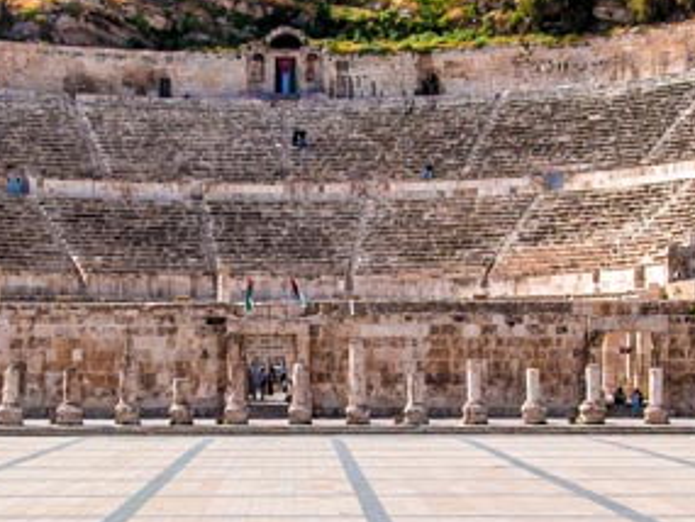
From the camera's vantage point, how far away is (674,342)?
39417 mm

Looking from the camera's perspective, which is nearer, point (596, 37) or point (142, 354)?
point (142, 354)

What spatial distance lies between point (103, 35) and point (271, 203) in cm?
1906

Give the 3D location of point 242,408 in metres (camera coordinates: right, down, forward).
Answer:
(-2.52, 3.53, 36.72)

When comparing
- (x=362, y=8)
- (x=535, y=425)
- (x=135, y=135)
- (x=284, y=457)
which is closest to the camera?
(x=284, y=457)

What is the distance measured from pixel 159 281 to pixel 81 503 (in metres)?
26.4

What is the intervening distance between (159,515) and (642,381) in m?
22.6

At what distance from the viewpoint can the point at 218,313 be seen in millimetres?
39626

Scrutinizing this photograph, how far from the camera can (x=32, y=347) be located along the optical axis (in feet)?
130

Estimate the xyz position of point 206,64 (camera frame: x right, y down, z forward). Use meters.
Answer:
(-6.10, -8.46, 65.66)

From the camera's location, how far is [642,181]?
5042 cm

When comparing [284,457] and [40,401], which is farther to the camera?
[40,401]

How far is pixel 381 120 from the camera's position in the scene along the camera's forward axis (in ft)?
200

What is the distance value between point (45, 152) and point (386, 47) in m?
17.8

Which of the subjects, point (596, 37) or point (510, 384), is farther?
point (596, 37)

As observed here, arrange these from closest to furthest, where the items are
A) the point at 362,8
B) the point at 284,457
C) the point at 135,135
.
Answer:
the point at 284,457, the point at 135,135, the point at 362,8

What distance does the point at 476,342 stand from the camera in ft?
130

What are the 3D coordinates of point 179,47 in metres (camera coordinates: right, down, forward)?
(-7.85, -9.96, 71.03)

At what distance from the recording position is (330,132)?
60.4 metres

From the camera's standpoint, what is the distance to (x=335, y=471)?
2557 cm

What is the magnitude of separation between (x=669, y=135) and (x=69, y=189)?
828 inches

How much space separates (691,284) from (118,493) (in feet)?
74.0

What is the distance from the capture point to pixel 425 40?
232ft
